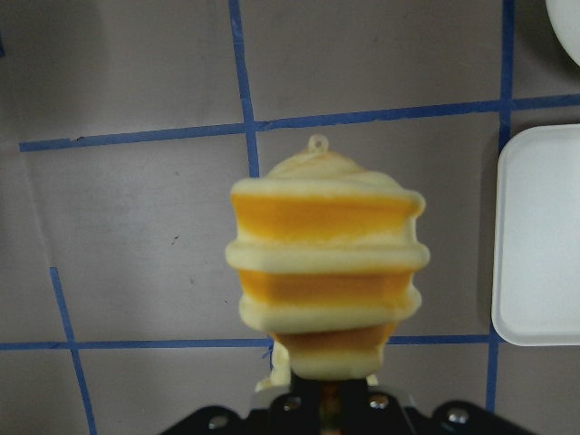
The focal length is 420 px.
For my lab report, what is the width of the bread? Give it in cm.

6.2 cm

